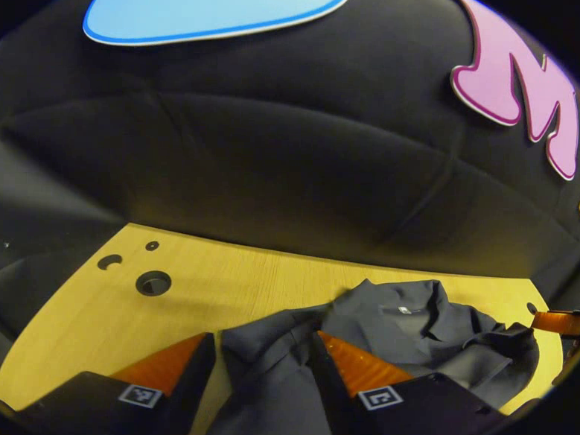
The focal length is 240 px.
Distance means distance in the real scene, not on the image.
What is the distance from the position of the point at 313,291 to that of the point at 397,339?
5.54 inches

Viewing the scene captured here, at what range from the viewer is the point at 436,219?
28.3 centimetres

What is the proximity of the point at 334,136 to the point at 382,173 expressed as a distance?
0.234 ft

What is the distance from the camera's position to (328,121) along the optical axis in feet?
0.680

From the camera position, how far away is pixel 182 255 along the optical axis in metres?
0.346

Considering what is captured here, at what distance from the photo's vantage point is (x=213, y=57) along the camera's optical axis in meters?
0.161

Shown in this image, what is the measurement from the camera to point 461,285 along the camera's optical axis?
35.6 centimetres

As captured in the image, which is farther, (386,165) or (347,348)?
(386,165)

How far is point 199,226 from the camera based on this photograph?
348mm

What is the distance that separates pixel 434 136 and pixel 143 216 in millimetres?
427

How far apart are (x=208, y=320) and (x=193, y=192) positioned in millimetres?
186

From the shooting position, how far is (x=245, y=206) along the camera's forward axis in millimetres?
304

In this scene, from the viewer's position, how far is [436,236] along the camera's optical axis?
308 mm

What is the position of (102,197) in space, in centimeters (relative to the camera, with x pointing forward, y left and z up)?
(30.9, 31.1, 4.4)

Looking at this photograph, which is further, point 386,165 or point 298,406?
point 386,165

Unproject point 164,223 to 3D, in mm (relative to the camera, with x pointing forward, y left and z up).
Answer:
(351, 203, -8)

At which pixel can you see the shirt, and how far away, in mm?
(422, 329), 258 mm

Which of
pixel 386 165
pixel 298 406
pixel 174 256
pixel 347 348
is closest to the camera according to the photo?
pixel 347 348
